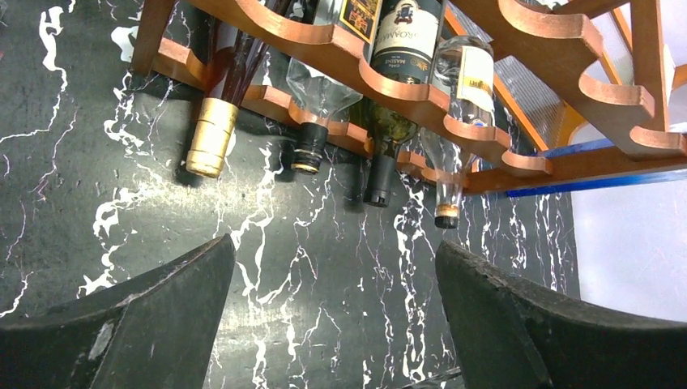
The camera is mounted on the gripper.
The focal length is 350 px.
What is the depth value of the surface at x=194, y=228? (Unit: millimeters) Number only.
312
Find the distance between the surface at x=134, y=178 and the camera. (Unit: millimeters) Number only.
289
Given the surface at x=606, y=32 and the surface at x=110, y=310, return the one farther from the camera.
surface at x=606, y=32
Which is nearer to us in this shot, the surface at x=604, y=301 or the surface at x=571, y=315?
surface at x=571, y=315
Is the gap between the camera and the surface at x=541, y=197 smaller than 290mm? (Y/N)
N.
